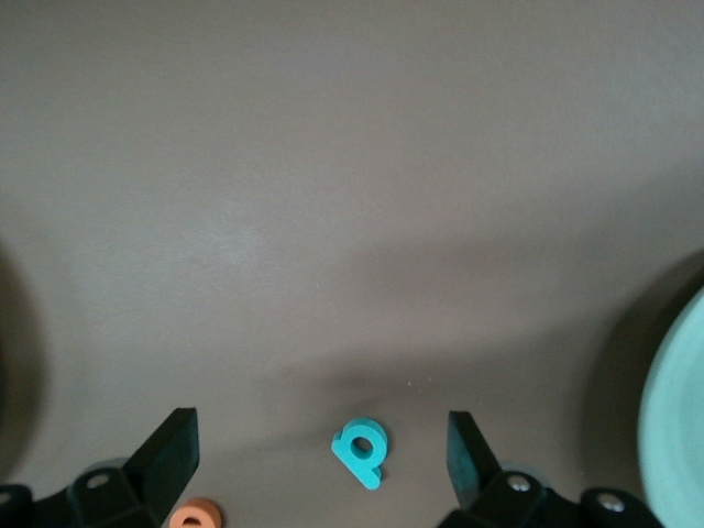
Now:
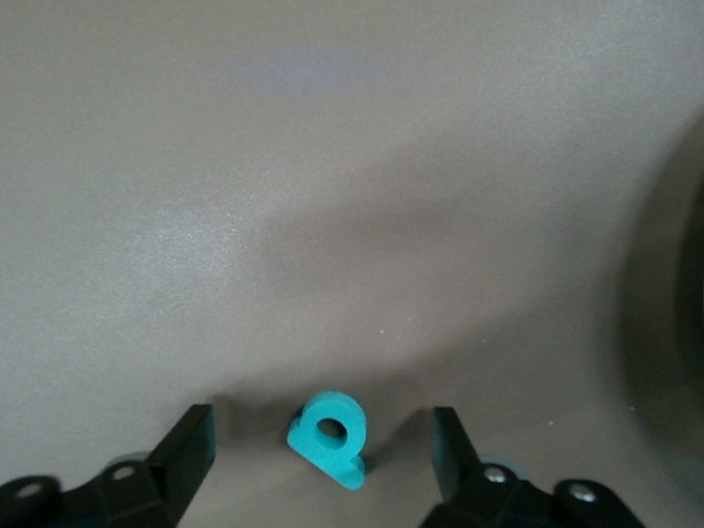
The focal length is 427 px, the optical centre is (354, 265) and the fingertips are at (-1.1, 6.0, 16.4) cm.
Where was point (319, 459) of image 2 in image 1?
[351, 464]
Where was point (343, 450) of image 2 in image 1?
[369, 460]
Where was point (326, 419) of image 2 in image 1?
[360, 437]
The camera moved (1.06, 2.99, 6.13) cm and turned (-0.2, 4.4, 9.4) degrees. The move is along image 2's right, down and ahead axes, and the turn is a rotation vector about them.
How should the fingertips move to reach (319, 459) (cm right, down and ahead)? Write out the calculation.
In image 1: (351, 464)
Lens distortion: small
With the camera's turn undone = (351, 464) rotated by (0.2, -4.4, -9.4) degrees = (351, 463)
Shift in x = 351 - 319 = 32 px
Pixels from centre = 351 - 354 = -3 px
Depth = (focal length · move right - pixels from centre · move ahead) / shift = (427 · 1.06 - (-3) · 6.13) / 32 = (452.62 - (-18.39)) / 32 = 471.01 / 32 = 14.7 cm
Right of the camera = (x - centre x) · depth / focal length = (319 - 354) · 14.7 / 427 = -1.2 cm
Down from the camera = (y - centre y) · depth / focal length = (459 - 265) · 14.7 / 427 = 6.7 cm
From the fingertips = (right, down, depth) - fingertips = (-1.2, 6.7, 14.7) - (-1.1, 6.0, 16.4) = (-0.1, 0.7, -1.7) cm
Between the fingers? yes
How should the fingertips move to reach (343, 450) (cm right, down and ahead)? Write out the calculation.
In image 1: (369, 460)
Lens distortion: small
With the camera's turn undone = (369, 460) rotated by (0.2, -4.4, -9.4) degrees = (368, 455)
Shift in x = 368 - 343 = 25 px
Pixels from centre = 368 - 354 = 14 px
Depth = (focal length · move right - pixels from centre · move ahead) / shift = (427 · 1.06 - 14 · 6.13) / 25 = (452.62 - 85.82) / 25 = 366.8 / 25 = 14.7 cm
Right of the camera = (x - centre x) · depth / focal length = (343 - 354) · 14.7 / 427 = -0.4 cm
Down from the camera = (y - centre y) · depth / focal length = (450 - 265) · 14.7 / 427 = 6.4 cm
From the fingertips = (right, down, depth) - fingertips = (-0.4, 6.4, 14.7) - (-1.1, 6.0, 16.4) = (0.7, 0.4, -1.7) cm
Between the fingers? yes
